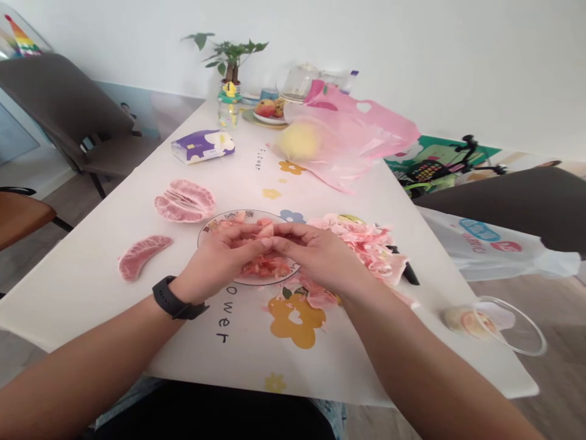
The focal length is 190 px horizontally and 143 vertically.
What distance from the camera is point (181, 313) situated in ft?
0.586

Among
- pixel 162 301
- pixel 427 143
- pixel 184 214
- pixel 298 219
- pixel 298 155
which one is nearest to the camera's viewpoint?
pixel 162 301

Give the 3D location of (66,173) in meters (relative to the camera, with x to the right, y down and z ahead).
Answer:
(-1.627, -0.456, 0.991)

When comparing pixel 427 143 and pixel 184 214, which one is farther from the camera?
pixel 427 143

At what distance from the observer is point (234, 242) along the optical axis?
25.3 centimetres

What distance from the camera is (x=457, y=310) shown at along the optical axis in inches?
16.21

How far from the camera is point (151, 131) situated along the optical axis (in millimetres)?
1102

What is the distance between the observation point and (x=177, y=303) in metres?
0.178

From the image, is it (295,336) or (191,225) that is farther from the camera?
(191,225)

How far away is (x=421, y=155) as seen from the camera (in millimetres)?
1560

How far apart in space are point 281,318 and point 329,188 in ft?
1.543

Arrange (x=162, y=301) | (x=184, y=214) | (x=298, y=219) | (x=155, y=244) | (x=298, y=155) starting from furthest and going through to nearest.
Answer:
(x=298, y=155)
(x=298, y=219)
(x=184, y=214)
(x=155, y=244)
(x=162, y=301)

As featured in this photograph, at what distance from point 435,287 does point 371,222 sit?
0.208 meters

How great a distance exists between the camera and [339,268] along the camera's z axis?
223mm

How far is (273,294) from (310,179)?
1.491ft

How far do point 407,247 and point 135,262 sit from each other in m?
0.574

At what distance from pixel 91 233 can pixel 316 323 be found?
1.477 ft

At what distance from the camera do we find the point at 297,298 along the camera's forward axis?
341 millimetres

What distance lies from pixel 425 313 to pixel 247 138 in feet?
2.596

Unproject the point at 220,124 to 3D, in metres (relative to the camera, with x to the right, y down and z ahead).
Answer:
(-0.272, -0.485, 0.682)

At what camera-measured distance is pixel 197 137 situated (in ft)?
1.616

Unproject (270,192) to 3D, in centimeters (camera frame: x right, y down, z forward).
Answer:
(-6.3, -10.2, 52.4)

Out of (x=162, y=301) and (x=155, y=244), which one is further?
(x=155, y=244)
